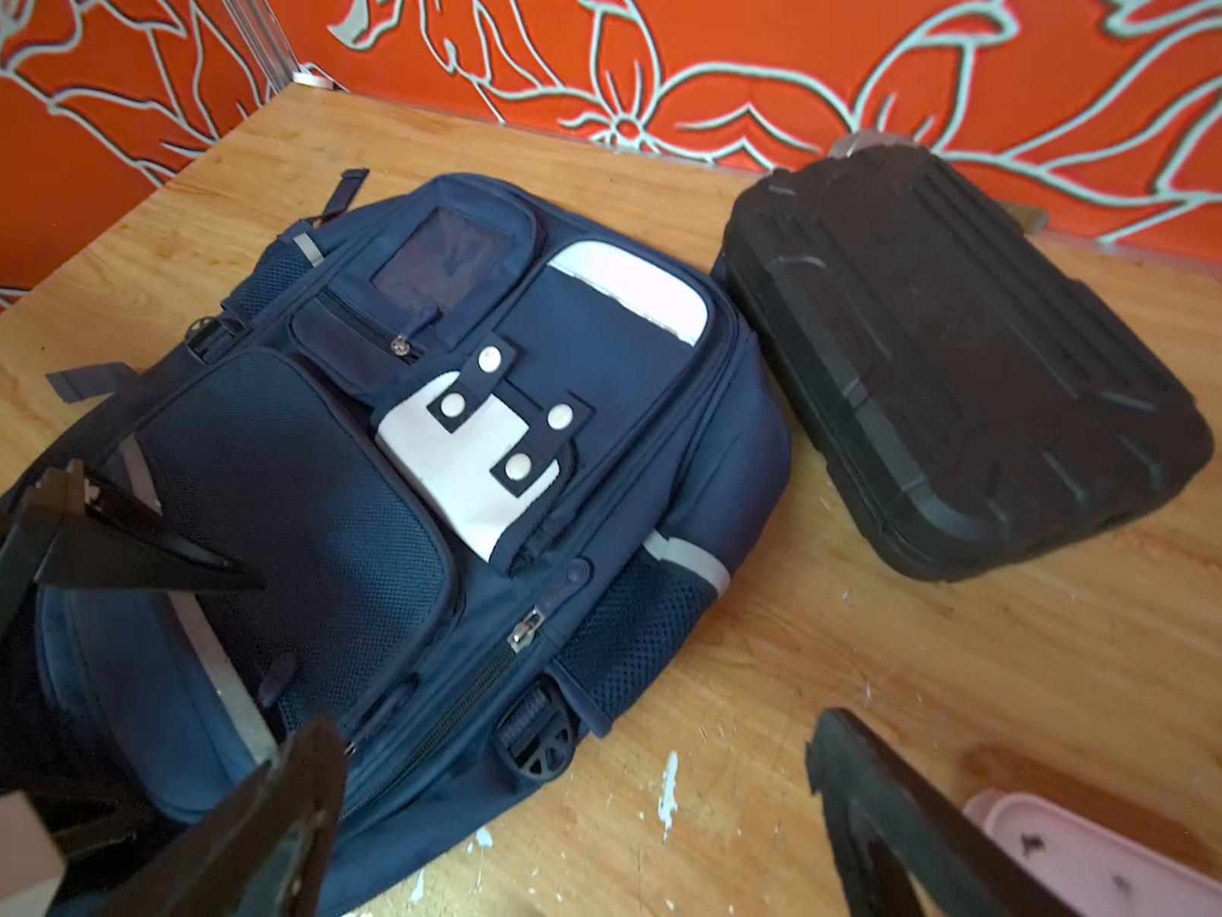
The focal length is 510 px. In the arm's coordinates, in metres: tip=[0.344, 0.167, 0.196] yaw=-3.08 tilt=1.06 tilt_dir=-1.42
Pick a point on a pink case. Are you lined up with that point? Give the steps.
Pink case: at (1104, 873)
Where the gripper would land if lowered vertically: (634, 778)
Offset right in the picture ≈ 0.167 m
Offset up in the picture ≈ -0.031 m
Picture right, in the arm's axes = (cos(yaw), sin(yaw)) = (cos(-3.08), sin(-3.08)) = (-0.998, -0.062)
Picture up, in the arm's axes = (-sin(yaw), cos(yaw)) = (0.062, -0.998)
Move = offset right * picture right + offset up * picture up = 0.167 * (-0.998, -0.062) + (-0.031) * (0.062, -0.998) = (-0.169, 0.021) m
Goal = tip + move = (0.344, 0.167) + (-0.169, 0.021) = (0.175, 0.188) m
Distance to move = sqrt((-0.169)^2 + 0.021^2) = 0.170 m
Lined up (within 0.02 m)? 0.170 >= 0.02, so no
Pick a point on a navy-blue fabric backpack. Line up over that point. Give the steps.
Navy-blue fabric backpack: at (467, 422)
Where the gripper would land if lowered vertically: (634, 778)
Offset right in the picture ≈ -0.077 m
Offset up in the picture ≈ 0.158 m
Picture right, in the arm's axes = (cos(yaw), sin(yaw)) = (cos(-3.08), sin(-3.08)) = (-0.998, -0.062)
Picture up, in the arm's axes = (-sin(yaw), cos(yaw)) = (0.062, -0.998)
Move = offset right * picture right + offset up * picture up = -0.077 * (-0.998, -0.062) + 0.158 * (0.062, -0.998) = (0.087, -0.153) m
Goal = tip + move = (0.344, 0.167) + (0.087, -0.153) = (0.431, 0.014) m
Distance to move = sqrt(0.087^2 + (-0.153)^2) = 0.176 m
Lined up to begin with (within 0.02 m)? 0.176 >= 0.02, so no
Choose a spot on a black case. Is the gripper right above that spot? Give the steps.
Black case: at (1002, 428)
Where the gripper would land if lowered vertically: (634, 778)
Offset right in the picture ≈ 0.177 m
Offset up in the picture ≈ 0.118 m
Picture right, in the arm's axes = (cos(yaw), sin(yaw)) = (cos(-3.08), sin(-3.08)) = (-0.998, -0.062)
Picture up, in the arm's axes = (-sin(yaw), cos(yaw)) = (0.062, -0.998)
Move = offset right * picture right + offset up * picture up = 0.177 * (-0.998, -0.062) + 0.118 * (0.062, -0.998) = (-0.169, -0.129) m
Goal = tip + move = (0.344, 0.167) + (-0.169, -0.129) = (0.175, 0.038) m
Distance to move = sqrt((-0.169)^2 + (-0.129)^2) = 0.213 m
Lined up (within 0.02 m)? 0.213 >= 0.02, so no
